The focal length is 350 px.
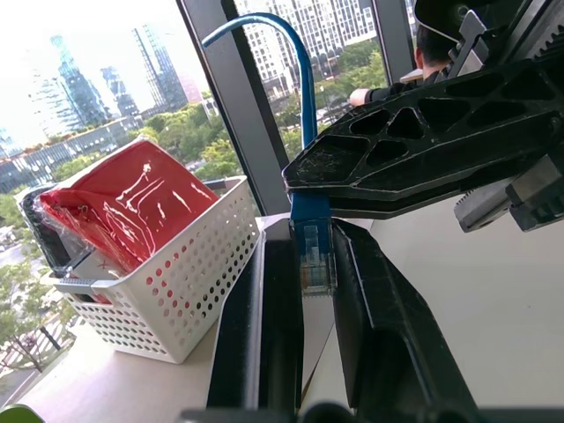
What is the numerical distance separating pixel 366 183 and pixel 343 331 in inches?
1.42

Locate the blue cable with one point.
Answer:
[307, 87]

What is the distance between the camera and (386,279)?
6.7cm

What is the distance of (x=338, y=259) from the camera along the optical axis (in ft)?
0.268

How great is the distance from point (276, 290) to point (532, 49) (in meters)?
0.096

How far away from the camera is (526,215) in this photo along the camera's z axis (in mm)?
96

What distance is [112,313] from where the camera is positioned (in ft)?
1.174

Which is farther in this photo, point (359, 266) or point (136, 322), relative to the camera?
point (136, 322)

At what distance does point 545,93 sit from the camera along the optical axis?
0.087 meters

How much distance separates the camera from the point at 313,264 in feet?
0.286

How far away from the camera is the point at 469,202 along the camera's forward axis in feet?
0.381

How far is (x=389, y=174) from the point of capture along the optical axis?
3.40 inches

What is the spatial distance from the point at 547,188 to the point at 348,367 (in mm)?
68

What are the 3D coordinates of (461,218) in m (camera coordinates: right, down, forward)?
(0.063, 0.002, 0.121)

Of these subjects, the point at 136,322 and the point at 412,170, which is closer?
the point at 412,170

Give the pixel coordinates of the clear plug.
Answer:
(315, 261)

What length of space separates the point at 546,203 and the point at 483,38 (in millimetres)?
55

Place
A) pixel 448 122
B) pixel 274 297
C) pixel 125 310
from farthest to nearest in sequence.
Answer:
pixel 125 310 → pixel 448 122 → pixel 274 297

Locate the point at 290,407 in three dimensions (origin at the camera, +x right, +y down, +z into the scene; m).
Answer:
(0.002, 0.037, 0.064)
